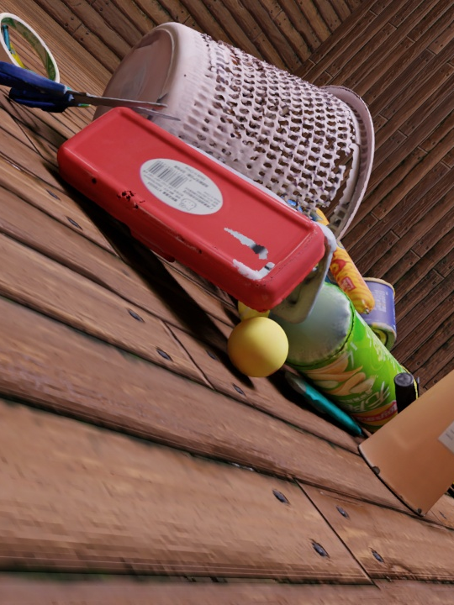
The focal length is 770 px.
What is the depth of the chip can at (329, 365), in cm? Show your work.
Edges: (275, 307), (376, 430)
Real span parallel to the image plane: about 13.7 cm
Span in the image = sqrt((376 - 275)^2 + (430 - 307)^2) = 159 px
Depth = focal length * real span / span in the image = 770 * 13.7 / 159 = 66.3 cm
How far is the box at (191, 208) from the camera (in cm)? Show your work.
Edges: (70, 138), (306, 277)
Real span parallel to the image plane: about 20.0 cm
Span in the image = sqrt((306 - 70)^2 + (277 - 138)^2) = 274 px
Depth = focal length * real span / span in the image = 770 * 20.0 / 274 = 56.2 cm
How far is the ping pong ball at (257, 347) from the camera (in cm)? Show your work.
Edges: (258, 316), (258, 378)
Real span parallel to the image plane: about 4.1 cm
Span in the image = 378 - 316 = 62 px
Depth = focal length * real span / span in the image = 770 * 4.1 / 62 = 50.9 cm
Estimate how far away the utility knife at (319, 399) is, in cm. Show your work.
Edges: (284, 374), (361, 436)
Real span parallel to the image plane: about 8.2 cm
Span in the image = sqrt((361 - 284)^2 + (436 - 374)^2) = 99 px
Depth = focal length * real span / span in the image = 770 * 8.2 / 99 = 63.8 cm
